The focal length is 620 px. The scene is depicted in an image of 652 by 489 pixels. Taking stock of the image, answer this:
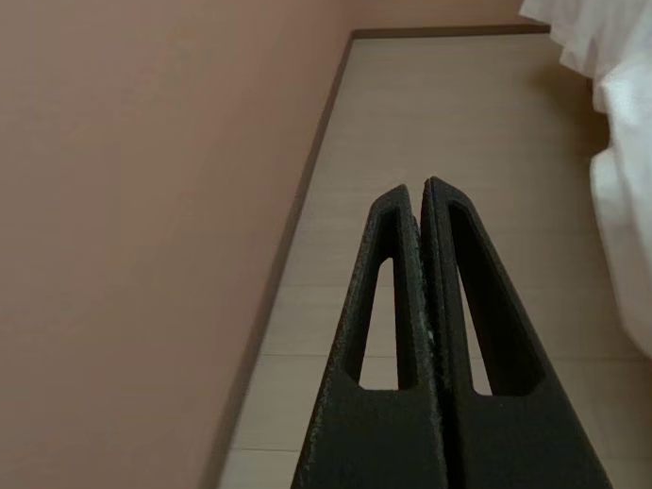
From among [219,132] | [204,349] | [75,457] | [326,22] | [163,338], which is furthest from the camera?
[326,22]

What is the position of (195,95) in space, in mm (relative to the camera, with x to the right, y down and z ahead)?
(-173, -200, 833)

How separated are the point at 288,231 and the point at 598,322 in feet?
2.208

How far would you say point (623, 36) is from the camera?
0.948 meters

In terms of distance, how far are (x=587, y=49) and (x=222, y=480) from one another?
1003 mm

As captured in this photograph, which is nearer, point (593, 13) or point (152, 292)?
point (152, 292)

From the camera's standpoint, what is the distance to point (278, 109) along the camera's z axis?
130.5cm

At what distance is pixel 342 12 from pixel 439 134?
0.787 meters

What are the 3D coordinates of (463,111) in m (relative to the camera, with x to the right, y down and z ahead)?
(0.457, -0.438, 1.994)

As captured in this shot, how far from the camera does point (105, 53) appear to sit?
0.595 m

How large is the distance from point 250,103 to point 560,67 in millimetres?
1616

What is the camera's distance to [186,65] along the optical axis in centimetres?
80.2

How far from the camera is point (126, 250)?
2.094 ft

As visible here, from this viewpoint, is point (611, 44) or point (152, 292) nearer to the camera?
point (152, 292)

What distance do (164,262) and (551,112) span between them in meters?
1.548

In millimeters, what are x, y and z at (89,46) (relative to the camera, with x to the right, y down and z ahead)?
(-215, -181, 568)

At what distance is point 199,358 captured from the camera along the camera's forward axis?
0.842 meters

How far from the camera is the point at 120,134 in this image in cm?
62.5

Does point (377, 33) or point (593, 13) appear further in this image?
point (377, 33)

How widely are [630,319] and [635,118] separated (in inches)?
8.45

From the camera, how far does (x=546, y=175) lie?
5.162 ft

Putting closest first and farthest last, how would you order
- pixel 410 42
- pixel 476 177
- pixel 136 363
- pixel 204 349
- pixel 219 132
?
pixel 136 363 → pixel 204 349 → pixel 219 132 → pixel 476 177 → pixel 410 42

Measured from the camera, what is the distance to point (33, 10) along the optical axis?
487mm
